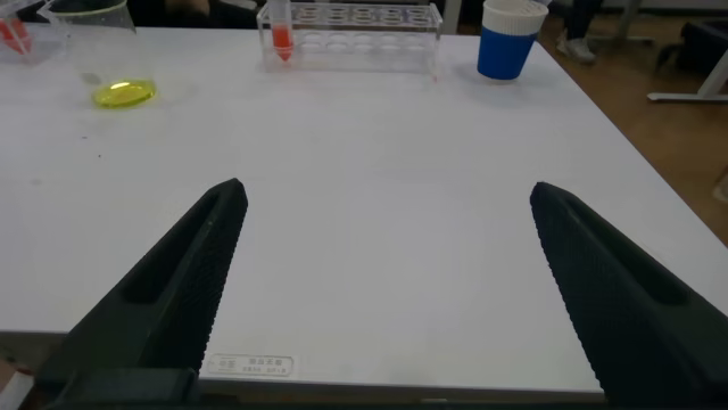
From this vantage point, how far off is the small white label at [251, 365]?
8.7 inches
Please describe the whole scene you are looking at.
Your two dark gripper fingers are spread apart over a white table whose middle is clear. Toward the far side are a clear container with yellow liquid, a clear rack holding a tube with red contents, and a blue and white paper cup. Beyond the table there is a brown floor with furniture legs and part of a person's shoe.
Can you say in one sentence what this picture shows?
Two dark gripper fingers reach over a mostly empty white table, with a clear rack, a paper cup and a clear container of yellow liquid toward the far side.
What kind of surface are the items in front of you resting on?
A white tabletop
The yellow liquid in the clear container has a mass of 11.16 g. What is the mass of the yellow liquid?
11.16 g
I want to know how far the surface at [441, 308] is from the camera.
9.9 inches
